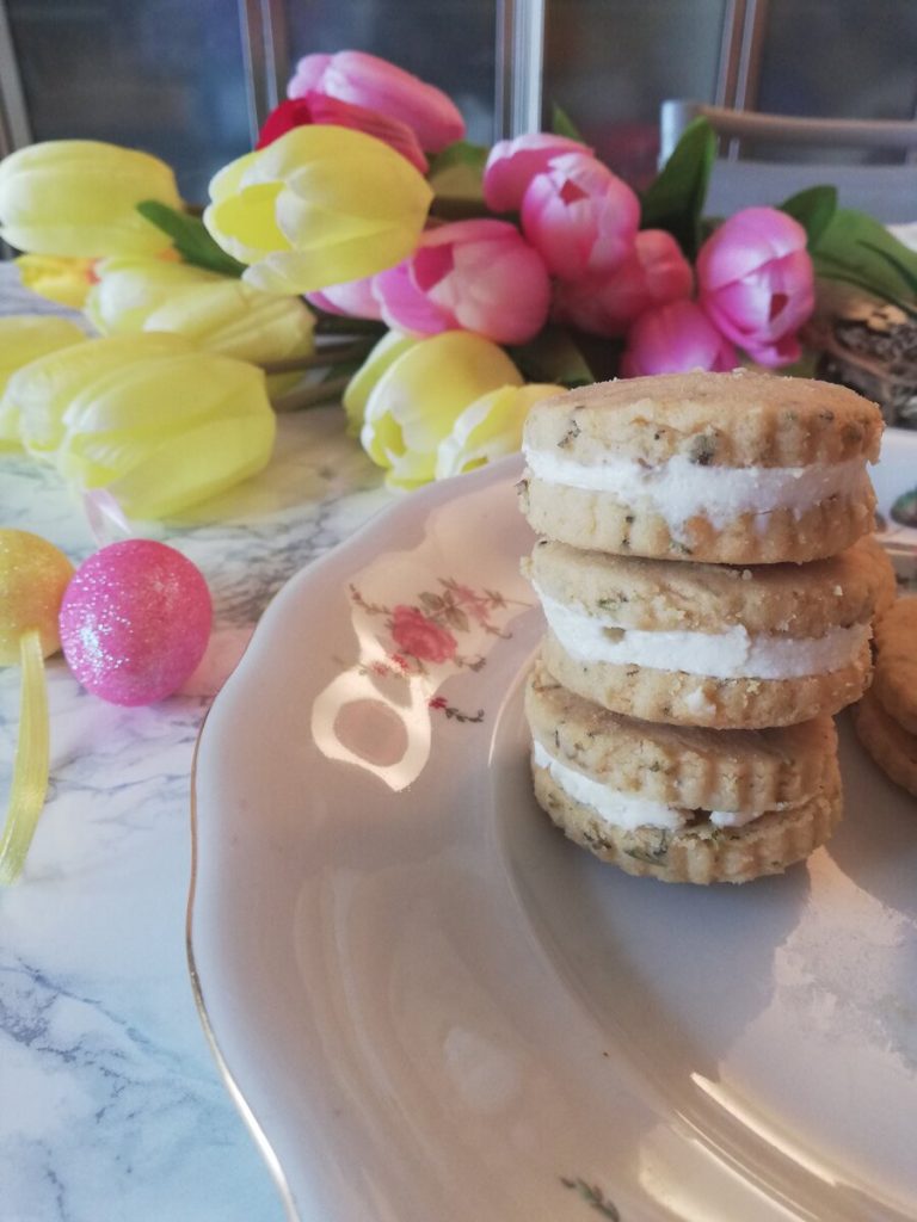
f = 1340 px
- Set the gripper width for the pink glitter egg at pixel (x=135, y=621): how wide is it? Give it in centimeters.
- 2.9 cm
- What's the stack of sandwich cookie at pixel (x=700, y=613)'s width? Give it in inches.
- 2.0 in
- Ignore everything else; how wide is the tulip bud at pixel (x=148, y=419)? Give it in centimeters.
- 4.3 cm
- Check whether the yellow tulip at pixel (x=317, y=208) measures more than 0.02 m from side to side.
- yes
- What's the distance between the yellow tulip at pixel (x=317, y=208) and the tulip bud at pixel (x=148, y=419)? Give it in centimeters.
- 6.1 cm
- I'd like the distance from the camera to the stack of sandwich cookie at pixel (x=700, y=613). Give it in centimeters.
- 20.1 cm
